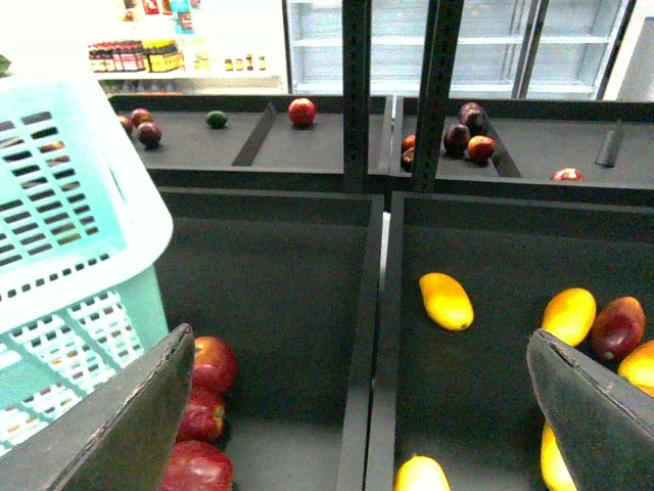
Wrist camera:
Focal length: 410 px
| the basket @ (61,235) along-axis distance ahead of gripper | 11.6 inches. |
| lateral correction for the basket | 11.3 inches to the left. |
